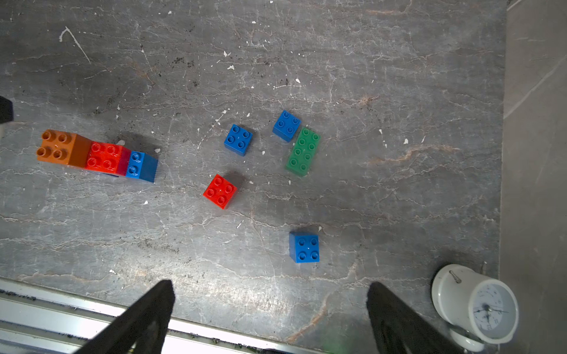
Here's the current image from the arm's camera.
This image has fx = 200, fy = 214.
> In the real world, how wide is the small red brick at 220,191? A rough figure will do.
Around 0.03 meters
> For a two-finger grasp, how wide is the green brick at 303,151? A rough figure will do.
Around 0.03 meters
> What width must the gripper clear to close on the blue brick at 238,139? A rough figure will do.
Around 0.03 meters
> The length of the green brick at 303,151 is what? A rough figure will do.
Around 0.07 meters
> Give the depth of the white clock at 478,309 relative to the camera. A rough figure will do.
Around 0.26 meters
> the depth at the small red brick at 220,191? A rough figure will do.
Around 0.26 meters
